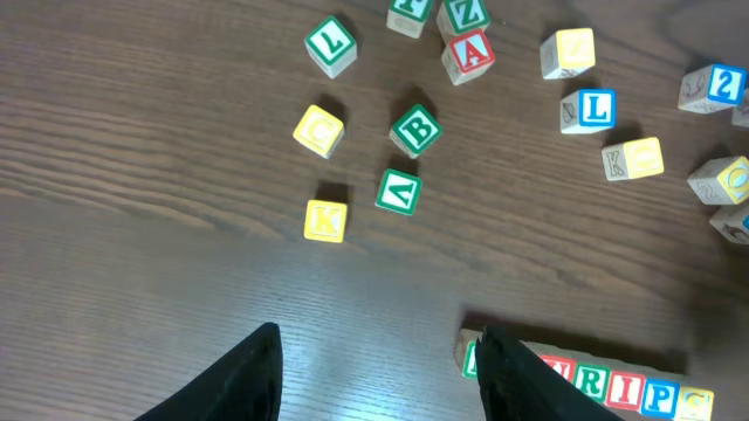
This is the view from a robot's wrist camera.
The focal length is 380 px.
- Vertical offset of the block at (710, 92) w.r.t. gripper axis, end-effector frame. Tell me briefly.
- Should be 2.3 centimeters up.
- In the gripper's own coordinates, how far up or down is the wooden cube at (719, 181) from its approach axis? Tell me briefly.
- It's 4.2 centimeters down.
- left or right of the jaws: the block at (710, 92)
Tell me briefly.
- That's right.
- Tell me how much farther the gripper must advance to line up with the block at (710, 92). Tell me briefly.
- 24.7 centimeters in the pointing direction.
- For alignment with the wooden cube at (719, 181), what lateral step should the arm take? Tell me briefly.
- It's 28.1 centimeters to the right.
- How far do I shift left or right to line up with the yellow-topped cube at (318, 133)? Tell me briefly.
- About 4.5 centimeters to the left.
